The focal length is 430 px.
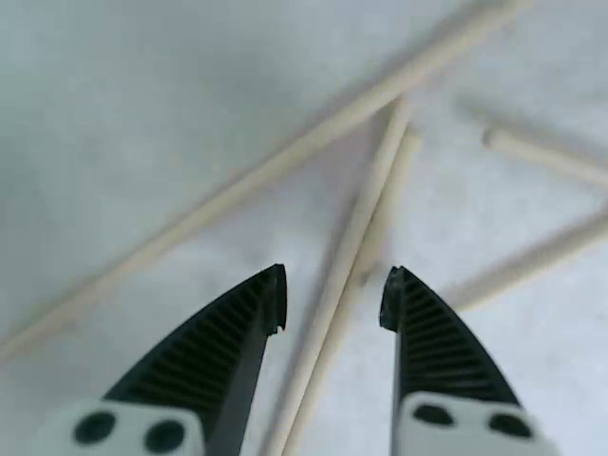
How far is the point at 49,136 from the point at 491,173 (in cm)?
12.2

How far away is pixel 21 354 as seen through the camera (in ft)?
0.476

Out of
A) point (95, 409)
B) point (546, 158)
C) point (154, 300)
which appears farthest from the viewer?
point (154, 300)

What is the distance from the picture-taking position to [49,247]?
13.1 cm

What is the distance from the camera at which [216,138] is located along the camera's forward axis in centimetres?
11.7

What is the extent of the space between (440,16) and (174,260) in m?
0.099

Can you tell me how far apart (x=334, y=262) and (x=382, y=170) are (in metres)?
0.031

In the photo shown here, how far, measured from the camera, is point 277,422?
0.495ft

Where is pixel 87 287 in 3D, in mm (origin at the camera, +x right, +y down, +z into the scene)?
(-71, 19, 135)

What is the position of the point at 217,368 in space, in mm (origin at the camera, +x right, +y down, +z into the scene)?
(-20, 29, 89)

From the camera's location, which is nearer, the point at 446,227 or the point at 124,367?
the point at 446,227

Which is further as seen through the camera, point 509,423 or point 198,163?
point 198,163

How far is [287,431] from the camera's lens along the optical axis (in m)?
0.152

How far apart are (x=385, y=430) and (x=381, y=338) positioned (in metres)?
0.038

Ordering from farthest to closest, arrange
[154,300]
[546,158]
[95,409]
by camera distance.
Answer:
[154,300]
[546,158]
[95,409]

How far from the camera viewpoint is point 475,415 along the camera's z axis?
0.075 m

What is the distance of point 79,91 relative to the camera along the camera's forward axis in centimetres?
11.5

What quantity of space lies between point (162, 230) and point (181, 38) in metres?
0.053

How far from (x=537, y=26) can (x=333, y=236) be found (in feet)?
0.242

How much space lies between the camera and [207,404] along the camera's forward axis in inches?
3.19

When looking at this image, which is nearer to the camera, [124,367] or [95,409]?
[95,409]

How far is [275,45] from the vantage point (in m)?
0.108

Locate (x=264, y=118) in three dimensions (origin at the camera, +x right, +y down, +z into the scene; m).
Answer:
(-0.013, -0.029, 0.115)
